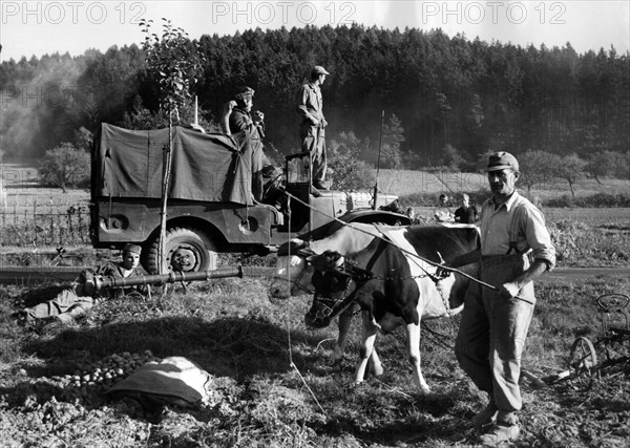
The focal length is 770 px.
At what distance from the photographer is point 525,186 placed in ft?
147

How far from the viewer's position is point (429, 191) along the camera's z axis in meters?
43.0

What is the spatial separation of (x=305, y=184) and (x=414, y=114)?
5719 cm

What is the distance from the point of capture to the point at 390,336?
9977mm

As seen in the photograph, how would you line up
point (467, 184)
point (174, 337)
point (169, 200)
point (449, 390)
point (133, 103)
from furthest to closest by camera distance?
1. point (133, 103)
2. point (467, 184)
3. point (169, 200)
4. point (174, 337)
5. point (449, 390)

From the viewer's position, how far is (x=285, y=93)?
62.5 meters

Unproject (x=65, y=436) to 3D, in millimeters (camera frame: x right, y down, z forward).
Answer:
(-2112, 1805, 6535)

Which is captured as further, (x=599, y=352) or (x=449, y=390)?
(x=599, y=352)

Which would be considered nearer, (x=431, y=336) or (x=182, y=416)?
(x=182, y=416)

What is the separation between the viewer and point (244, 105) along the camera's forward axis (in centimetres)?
1391

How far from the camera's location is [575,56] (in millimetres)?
73062

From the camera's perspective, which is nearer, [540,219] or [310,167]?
[540,219]

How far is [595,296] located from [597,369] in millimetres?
5099

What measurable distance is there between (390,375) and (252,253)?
17.6 feet

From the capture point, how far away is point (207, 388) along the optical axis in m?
7.69

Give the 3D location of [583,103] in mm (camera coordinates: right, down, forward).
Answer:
(24209, -10896, 69625)

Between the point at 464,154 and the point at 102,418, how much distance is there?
199 ft

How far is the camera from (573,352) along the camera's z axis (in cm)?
853

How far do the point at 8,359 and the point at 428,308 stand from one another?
4.90 meters

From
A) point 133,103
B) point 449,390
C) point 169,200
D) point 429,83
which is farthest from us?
point 429,83

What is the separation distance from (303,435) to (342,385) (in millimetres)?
1582

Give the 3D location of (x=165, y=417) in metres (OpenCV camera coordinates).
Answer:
(-1.36, 1.76, 7.03)

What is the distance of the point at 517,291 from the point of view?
6301 millimetres
